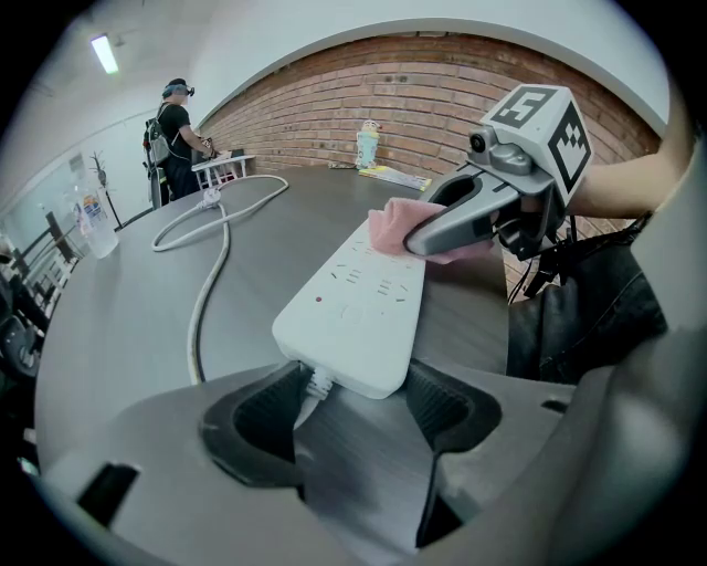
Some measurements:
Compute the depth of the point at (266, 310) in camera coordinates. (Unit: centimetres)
13.3 centimeters
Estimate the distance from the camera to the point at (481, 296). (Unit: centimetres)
16.8 centimeters
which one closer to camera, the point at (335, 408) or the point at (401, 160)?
the point at (335, 408)
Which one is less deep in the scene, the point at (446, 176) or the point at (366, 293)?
the point at (366, 293)
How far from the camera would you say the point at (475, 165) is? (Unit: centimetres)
12.5 centimeters
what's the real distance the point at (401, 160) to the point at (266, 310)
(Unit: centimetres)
84.7 centimeters
